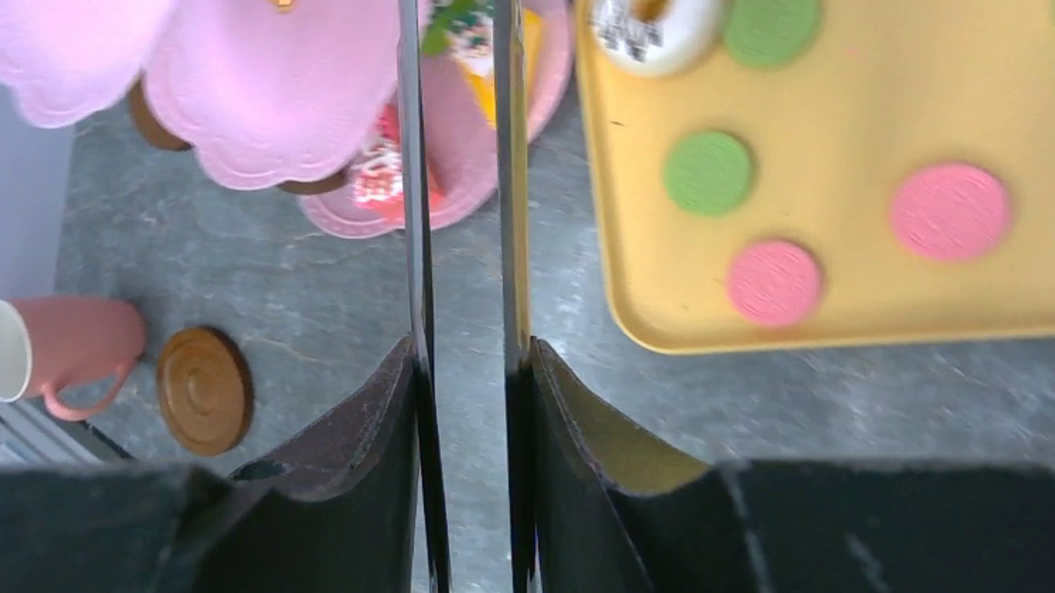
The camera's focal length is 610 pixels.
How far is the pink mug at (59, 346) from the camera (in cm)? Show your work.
Real size ~ 10.2 cm
Edge pixels: (59, 297), (59, 418)
Size in the image = 418 - 297 = 121 px
Distance = focal length * real size / size in the image = 610 * 10.2 / 121 = 51.4 cm
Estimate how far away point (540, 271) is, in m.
0.375
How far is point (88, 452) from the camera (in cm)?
60.9
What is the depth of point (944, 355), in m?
0.284
